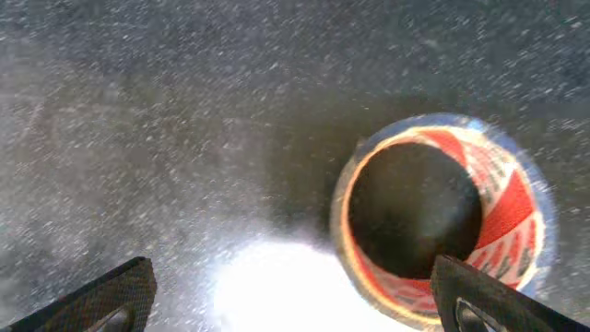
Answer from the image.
Going 0.06 metres along the direction the fingers point: short of the tape roll at pixel (509,214) still? (Y/N)

N

How far do I need to slide sideways to line up with the tape roll at pixel (509,214) (meters)? Digits only. Use signs: + is left.

-0.097

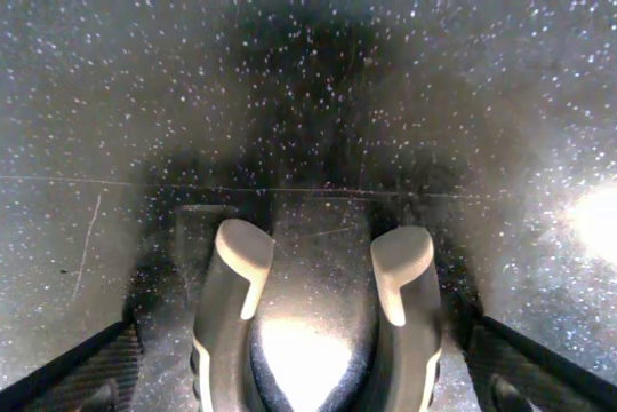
How far do I need to slide sideways to line up with the pliers at pixel (241,280) (meters)? Digits only. Count left as positive.

+0.010

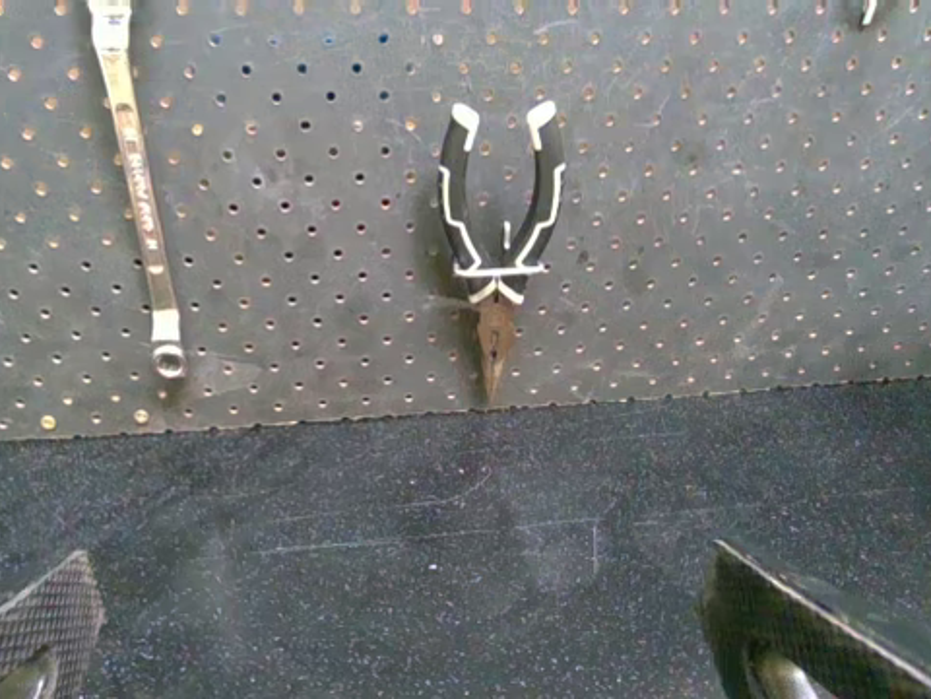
How far do I need to slide sideways to line up with the wrench at pixel (136,175) (meters)? Digits only. Positive means left.

+0.134

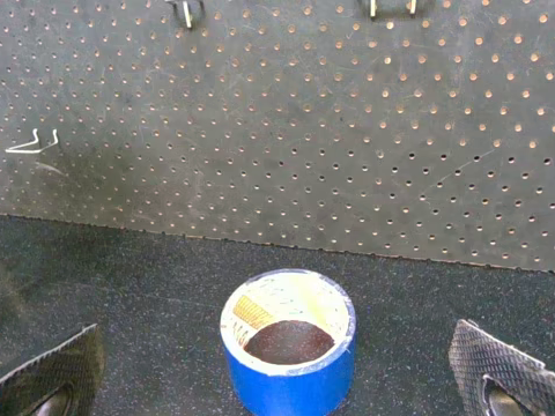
How far do I need to slide sideways to line up with the blue tape roll at pixel (289,340) (meters)? Digits only. Count left as positive.

-0.006

